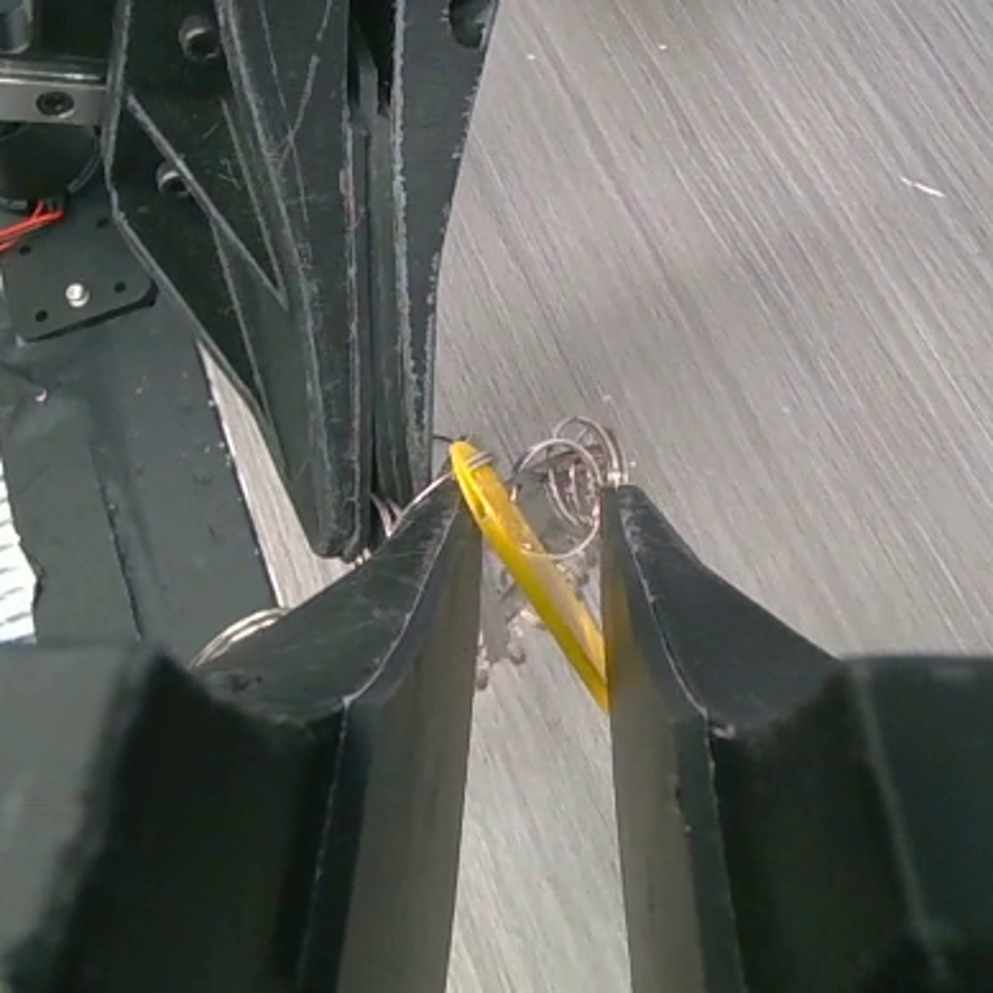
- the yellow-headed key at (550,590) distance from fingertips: 0.014 metres
